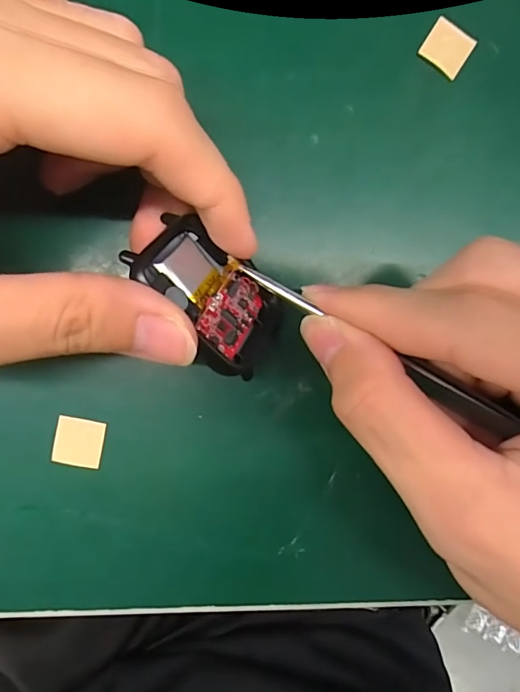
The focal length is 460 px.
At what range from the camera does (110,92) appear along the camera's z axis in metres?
0.092

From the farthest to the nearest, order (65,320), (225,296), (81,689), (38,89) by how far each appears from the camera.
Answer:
(81,689)
(225,296)
(65,320)
(38,89)

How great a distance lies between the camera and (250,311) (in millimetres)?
144

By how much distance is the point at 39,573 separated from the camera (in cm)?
15.2

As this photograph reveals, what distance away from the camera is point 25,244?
0.466 feet

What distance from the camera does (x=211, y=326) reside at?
0.131m

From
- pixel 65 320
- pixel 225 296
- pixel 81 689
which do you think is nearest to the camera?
pixel 65 320

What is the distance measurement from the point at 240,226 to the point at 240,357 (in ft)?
0.123

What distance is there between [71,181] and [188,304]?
0.053 meters

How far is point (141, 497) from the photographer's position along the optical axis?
15.2 cm

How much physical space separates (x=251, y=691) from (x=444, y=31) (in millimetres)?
366

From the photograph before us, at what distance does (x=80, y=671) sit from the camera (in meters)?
0.300

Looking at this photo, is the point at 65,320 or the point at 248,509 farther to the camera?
the point at 248,509

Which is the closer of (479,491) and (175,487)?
(479,491)

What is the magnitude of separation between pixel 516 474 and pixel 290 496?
2.95 inches

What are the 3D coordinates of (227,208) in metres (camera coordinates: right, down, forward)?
(-0.009, -0.037, 0.123)

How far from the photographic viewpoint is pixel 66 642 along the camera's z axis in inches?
11.94

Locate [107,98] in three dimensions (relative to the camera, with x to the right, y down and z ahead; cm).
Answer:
(-3.0, -4.9, 9.1)

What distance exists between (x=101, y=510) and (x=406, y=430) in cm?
10.2

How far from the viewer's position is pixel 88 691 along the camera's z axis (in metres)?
0.286

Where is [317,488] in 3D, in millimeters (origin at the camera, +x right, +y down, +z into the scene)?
(20, 49, 158)

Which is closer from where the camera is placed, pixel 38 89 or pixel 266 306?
pixel 38 89

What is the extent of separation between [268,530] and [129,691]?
21.9 centimetres
